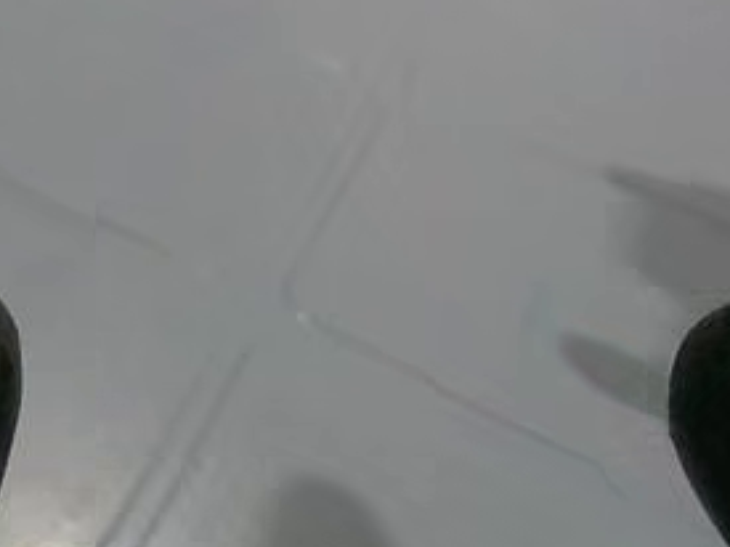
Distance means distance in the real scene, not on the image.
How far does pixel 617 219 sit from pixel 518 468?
94 millimetres

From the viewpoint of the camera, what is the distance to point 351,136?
26.3 cm

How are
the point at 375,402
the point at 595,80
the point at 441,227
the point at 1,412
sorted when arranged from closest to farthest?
the point at 1,412
the point at 375,402
the point at 441,227
the point at 595,80

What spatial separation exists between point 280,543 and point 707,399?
7.5cm

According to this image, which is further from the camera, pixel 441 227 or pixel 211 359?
pixel 441 227

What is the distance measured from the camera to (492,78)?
1.016 feet

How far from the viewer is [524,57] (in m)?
0.328

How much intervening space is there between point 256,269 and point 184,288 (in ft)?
0.053

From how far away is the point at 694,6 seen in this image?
405 mm

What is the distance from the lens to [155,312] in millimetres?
193

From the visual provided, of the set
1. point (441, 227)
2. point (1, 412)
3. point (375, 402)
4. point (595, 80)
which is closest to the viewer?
point (1, 412)

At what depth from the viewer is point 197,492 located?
0.524 ft

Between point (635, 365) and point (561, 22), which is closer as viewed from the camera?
point (635, 365)

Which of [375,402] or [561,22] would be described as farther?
[561,22]

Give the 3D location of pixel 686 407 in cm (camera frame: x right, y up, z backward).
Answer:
(3.0, -1.3, -10.6)

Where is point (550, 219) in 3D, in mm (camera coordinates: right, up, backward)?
(42, 12, -249)

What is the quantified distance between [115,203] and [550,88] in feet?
0.473

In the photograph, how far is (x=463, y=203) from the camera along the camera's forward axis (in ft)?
0.812

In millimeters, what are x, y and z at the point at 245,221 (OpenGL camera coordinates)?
(-25, 11, -223)

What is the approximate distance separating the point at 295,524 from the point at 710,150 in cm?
18.5

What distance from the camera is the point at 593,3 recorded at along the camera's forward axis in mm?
383

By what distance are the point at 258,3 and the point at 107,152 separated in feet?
0.352

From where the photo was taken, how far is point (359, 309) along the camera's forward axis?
206mm
